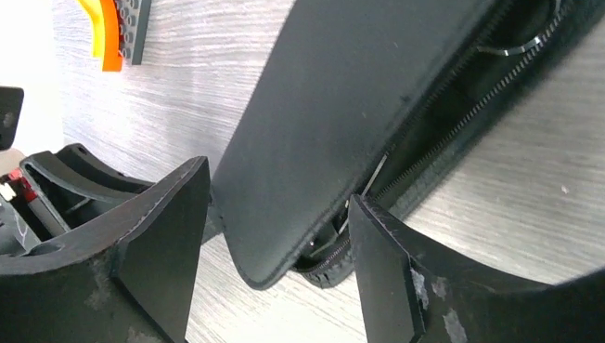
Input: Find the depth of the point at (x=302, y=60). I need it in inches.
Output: Its depth is about 7.3 inches.
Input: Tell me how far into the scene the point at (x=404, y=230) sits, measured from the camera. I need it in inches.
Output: About 4.2 inches.
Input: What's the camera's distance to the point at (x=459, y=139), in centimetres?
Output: Looks like 15.7 centimetres.
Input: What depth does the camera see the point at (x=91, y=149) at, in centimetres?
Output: About 50.8 centimetres from the camera.
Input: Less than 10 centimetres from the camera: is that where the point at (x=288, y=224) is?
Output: No
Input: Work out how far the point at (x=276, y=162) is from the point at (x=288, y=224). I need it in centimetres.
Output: Just about 3.2 centimetres.
